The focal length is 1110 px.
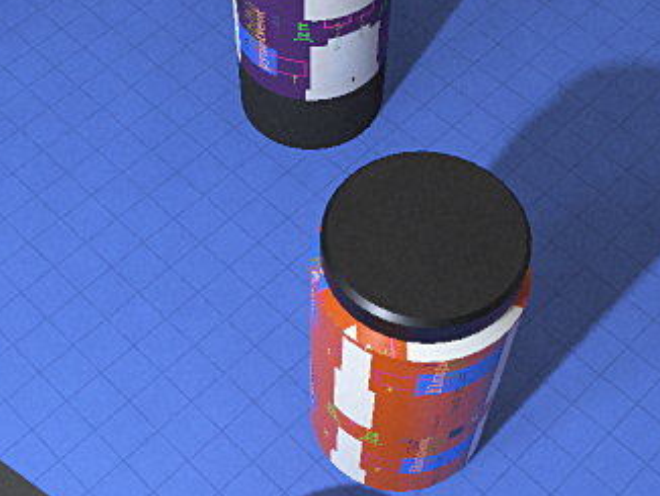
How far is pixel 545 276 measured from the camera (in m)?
0.539

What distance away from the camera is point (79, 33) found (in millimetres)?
619

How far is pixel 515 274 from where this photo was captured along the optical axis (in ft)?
1.194

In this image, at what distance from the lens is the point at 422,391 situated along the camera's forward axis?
15.29 inches

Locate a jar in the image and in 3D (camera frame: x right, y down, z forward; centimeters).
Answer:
(414, 314), at (2.7, 2.1, 35.5)

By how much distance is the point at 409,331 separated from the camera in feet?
1.174

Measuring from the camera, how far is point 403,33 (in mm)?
621

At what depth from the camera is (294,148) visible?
1.896 ft

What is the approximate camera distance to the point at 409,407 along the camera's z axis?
1.313 ft
